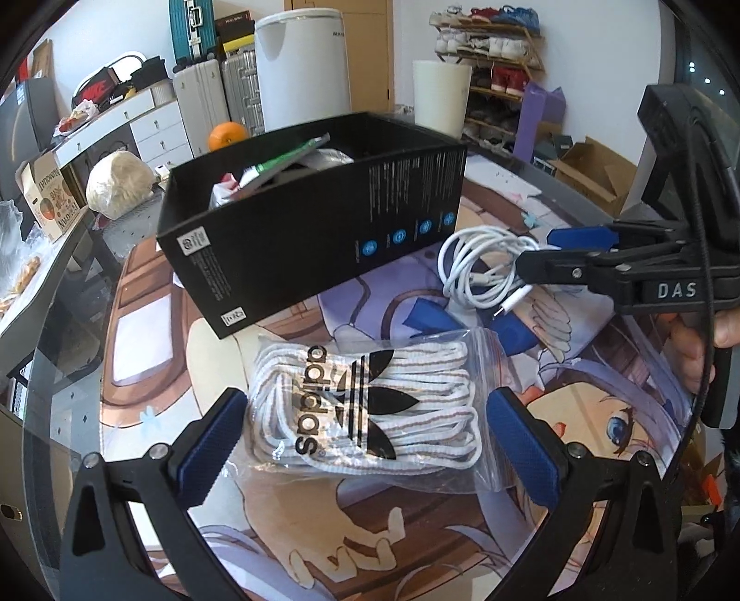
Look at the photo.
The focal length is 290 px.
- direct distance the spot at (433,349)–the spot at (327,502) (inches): 3
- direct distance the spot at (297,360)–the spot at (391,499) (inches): 3
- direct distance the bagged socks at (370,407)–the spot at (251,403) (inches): 2
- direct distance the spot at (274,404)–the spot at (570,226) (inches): 11
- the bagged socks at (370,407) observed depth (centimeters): 10
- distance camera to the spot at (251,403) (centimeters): 10
